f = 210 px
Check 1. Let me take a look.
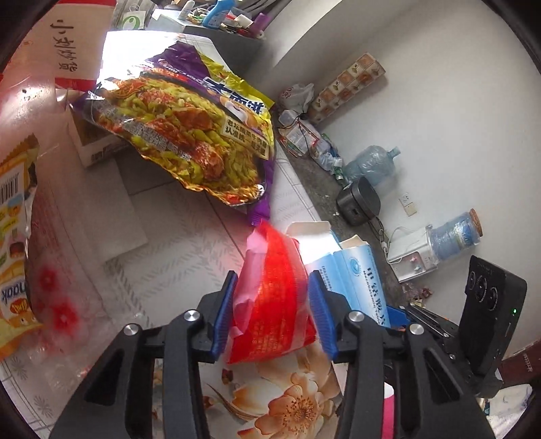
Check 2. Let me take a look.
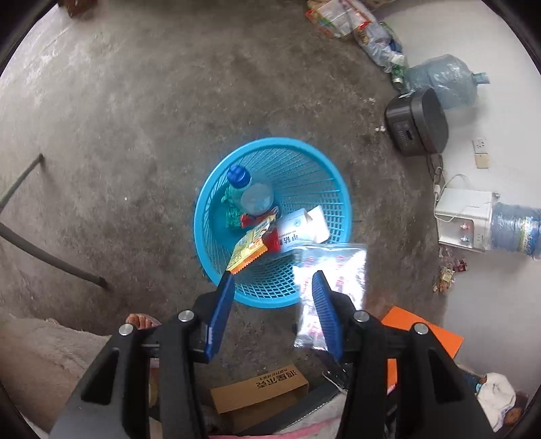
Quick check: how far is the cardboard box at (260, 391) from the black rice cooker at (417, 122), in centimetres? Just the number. 102.3
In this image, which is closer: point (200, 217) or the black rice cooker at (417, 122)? point (200, 217)
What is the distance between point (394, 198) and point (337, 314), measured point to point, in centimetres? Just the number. 79.0
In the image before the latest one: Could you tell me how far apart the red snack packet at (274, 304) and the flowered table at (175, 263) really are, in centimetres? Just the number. 6.4
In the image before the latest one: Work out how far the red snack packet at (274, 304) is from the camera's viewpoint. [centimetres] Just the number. 10.1
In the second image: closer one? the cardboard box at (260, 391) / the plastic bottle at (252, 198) plastic bottle
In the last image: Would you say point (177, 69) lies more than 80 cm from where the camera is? No
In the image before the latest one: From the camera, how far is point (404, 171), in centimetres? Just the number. 127.9
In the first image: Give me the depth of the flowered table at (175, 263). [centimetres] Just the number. 11.6
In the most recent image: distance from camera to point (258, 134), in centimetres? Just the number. 47.1
